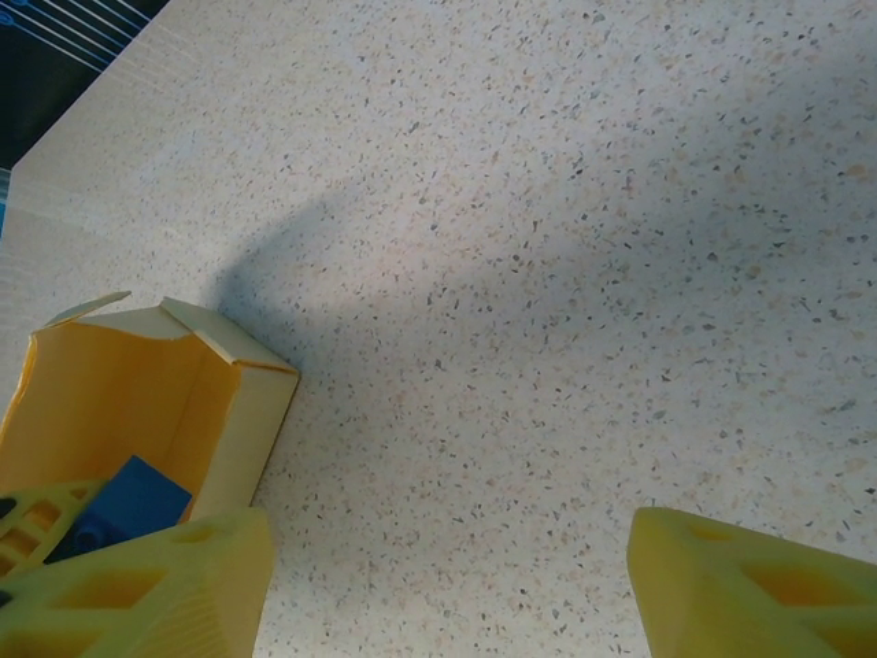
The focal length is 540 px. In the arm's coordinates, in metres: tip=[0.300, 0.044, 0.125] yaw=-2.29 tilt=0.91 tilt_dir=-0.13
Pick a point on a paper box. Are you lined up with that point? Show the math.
Paper box: at (110, 384)
Going straight down, the gripper lands at: (642, 502)
Offset right in the picture: about -0.244 m
Offset up in the picture: about 0.055 m
Picture right, in the arm's axes = (cos(yaw), sin(yaw)) = (cos(-2.29), sin(-2.29)) = (-0.659, -0.752)
Picture up, in the arm's axes = (-sin(yaw), cos(yaw)) = (0.752, -0.659)
Move = offset right * picture right + offset up * picture up = -0.244 * (-0.659, -0.752) + 0.055 * (0.752, -0.659) = (0.202, 0.147) m
New position = tip + move = (0.300, 0.044) + (0.202, 0.147) = (0.502, 0.191) m
Distance to move = sqrt(0.202^2 + 0.147^2) = 0.250 m
Lined up (within 0.02 m)? 0.250 >= 0.02, so no
